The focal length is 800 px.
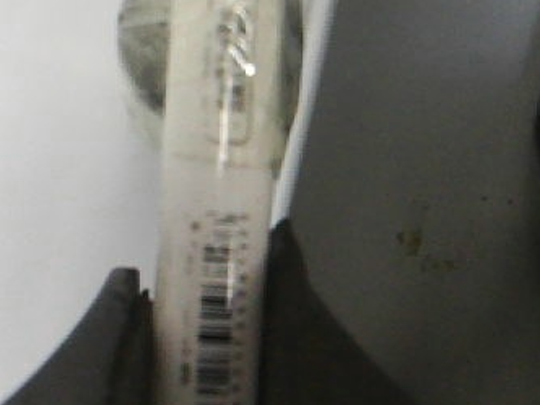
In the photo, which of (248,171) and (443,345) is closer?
(248,171)

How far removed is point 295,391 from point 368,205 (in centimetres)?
99.4

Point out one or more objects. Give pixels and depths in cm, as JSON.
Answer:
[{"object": "marker", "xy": [210, 262], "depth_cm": 10.5}]

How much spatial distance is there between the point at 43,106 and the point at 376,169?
82.7 cm

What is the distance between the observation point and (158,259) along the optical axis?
0.109 m

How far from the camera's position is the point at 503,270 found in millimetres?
1072

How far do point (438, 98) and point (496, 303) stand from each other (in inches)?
11.14

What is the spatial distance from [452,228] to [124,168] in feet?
2.700

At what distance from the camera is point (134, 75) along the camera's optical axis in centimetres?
11.7

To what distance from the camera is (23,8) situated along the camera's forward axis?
24.8 cm

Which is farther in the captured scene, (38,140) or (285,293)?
(38,140)

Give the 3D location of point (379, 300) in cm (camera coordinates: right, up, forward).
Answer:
(14.9, -13.2, 112.0)

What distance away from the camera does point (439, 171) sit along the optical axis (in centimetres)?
104.9

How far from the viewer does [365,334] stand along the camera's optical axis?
3.738ft

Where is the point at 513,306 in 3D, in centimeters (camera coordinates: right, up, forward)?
(31.4, -13.3, 108.4)

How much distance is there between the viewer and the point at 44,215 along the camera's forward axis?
11.05 inches

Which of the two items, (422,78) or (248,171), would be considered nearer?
(248,171)

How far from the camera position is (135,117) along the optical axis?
0.235 meters
